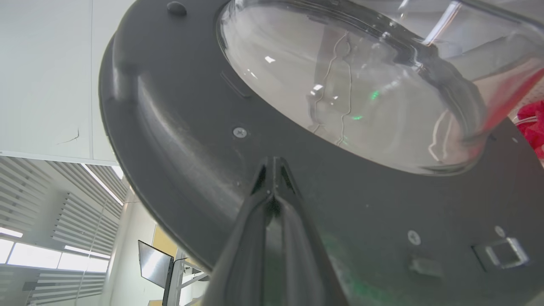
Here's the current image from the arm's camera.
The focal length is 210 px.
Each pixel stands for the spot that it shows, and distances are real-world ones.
[INFO] the spot at pixel (84,138) distance from the spot at pixel (74,140): 2.5 inches
[INFO] estimated depth of the spot at pixel (63,132): 45.5 inches
[INFO] the spot at pixel (72,128) camera depth: 45.6 inches
